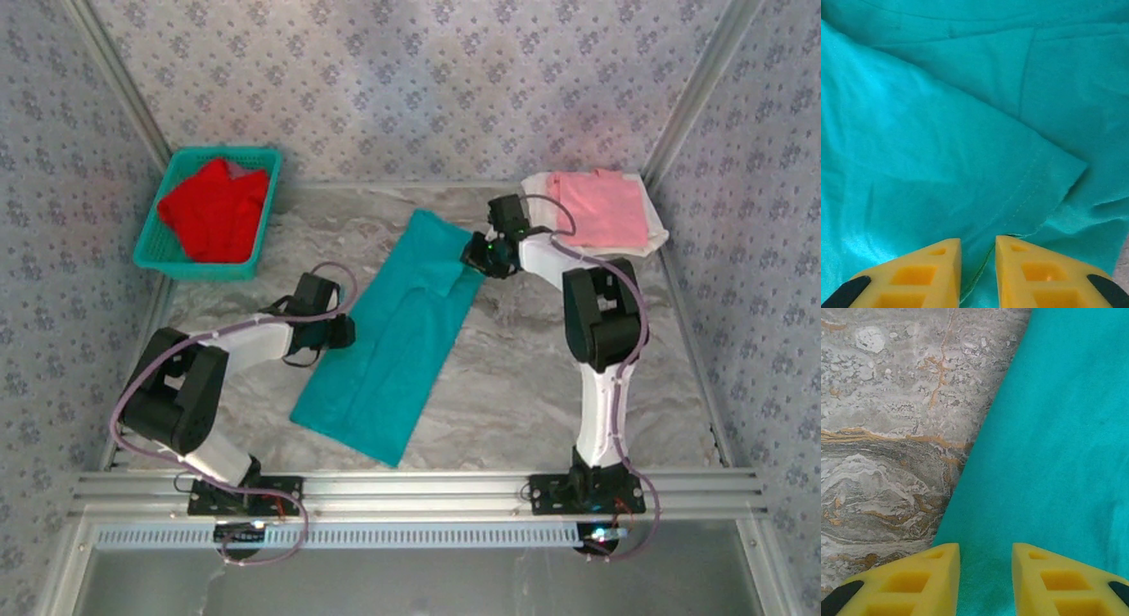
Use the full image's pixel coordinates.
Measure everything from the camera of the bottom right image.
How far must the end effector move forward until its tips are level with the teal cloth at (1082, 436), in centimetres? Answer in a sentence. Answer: Measured along the approach axis, the fingertips are short of the teal cloth at (1082, 436) by 3.4 centimetres.
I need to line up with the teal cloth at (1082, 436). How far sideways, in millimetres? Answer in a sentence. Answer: Laterally, the teal cloth at (1082, 436) lies away from the gripper tips by 42 millimetres to the right.
